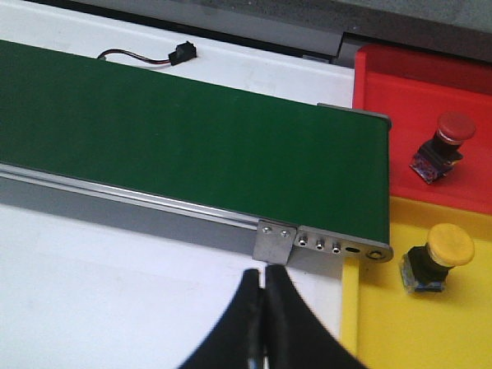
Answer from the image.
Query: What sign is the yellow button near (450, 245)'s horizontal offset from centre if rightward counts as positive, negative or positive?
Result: Positive.
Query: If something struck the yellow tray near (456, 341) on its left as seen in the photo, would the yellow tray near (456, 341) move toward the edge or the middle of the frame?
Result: The edge.
